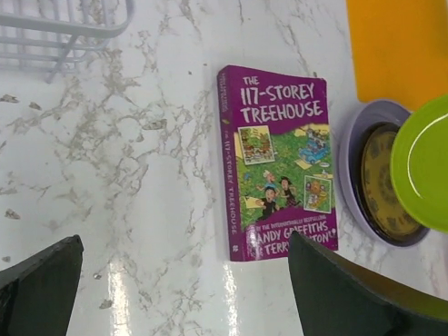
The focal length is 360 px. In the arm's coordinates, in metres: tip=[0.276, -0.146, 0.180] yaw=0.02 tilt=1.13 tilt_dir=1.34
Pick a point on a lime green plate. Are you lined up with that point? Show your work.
Lime green plate: pixel (432, 157)
Where the gripper would land if lowered vertically: (93, 255)
Gap right in the picture ≈ 0.346 m
Gap up in the picture ≈ 0.107 m
Picture right, in the arm's axes = (cos(yaw), sin(yaw)) = (cos(0.02), sin(0.02)) = (1.000, 0.020)
Picture up, in the arm's axes = (-sin(yaw), cos(yaw)) = (-0.020, 1.000)
Move = gap right * picture right + gap up * picture up = 0.346 * (1.000, 0.020) + 0.107 * (-0.020, 1.000) = (0.344, 0.114) m
Target = tip + move = (0.276, -0.146) + (0.344, 0.114) = (0.620, -0.032) m
Distance to move = sqrt(0.344^2 + 0.114^2) = 0.362 m
Lined up (within 0.02 m)? 0.362 >= 0.02, so no
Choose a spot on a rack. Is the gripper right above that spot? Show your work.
Rack: pixel (25, 25)
Where the gripper would land if lowered vertically: (93, 255)
Gap right in the picture ≈ -0.067 m
Gap up in the picture ≈ 0.120 m
Picture right, in the arm's axes = (cos(yaw), sin(yaw)) = (cos(0.02), sin(0.02)) = (1.000, 0.020)
Picture up, in the arm's axes = (-sin(yaw), cos(yaw)) = (-0.020, 1.000)
Move = gap right * picture right + gap up * picture up = -0.067 * (1.000, 0.020) + 0.120 * (-0.020, 1.000) = (-0.069, 0.119) m
Target = tip + move = (0.276, -0.146) + (-0.069, 0.119) = (0.207, -0.027) m
Distance to move = sqrt((-0.069)^2 + 0.119^2) = 0.138 m
Lined up (within 0.02 m)? 0.138 >= 0.02, so no
